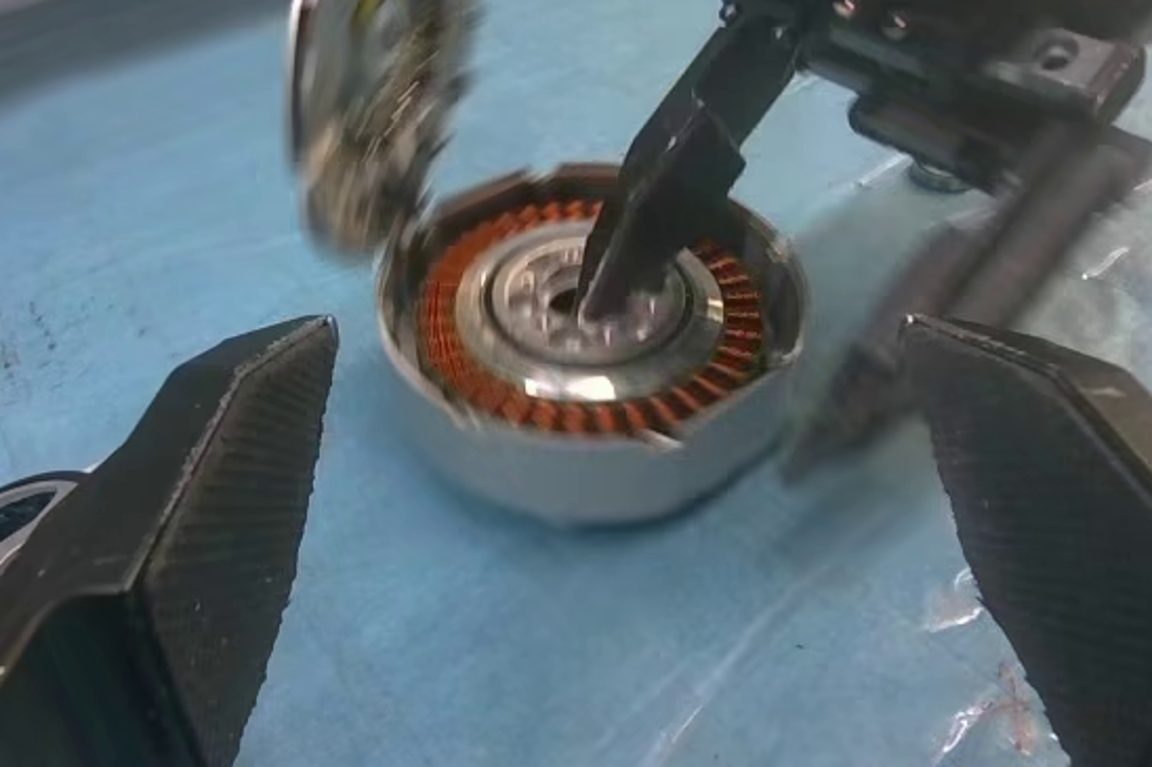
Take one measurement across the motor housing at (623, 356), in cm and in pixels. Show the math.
Actual size ≈ 8.9 cm
Opposite edges: (376, 280), (784, 406)
Size in the image = √((784 − 376)² + (406 − 280)²) = 427 px
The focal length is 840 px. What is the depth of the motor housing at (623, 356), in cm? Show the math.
Distance from the camera = focal length × actual size ÷ size in the image = 840 × 8.9 ÷ 427 = 17.5 cm
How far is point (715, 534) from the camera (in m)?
0.166
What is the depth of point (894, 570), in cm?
15.5
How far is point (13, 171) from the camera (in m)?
0.334
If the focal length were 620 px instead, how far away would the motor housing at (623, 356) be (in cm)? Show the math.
Distance from the camera = focal length × actual size ÷ size in the image = 620 × 8.9 ÷ 427 = 12.9 cm
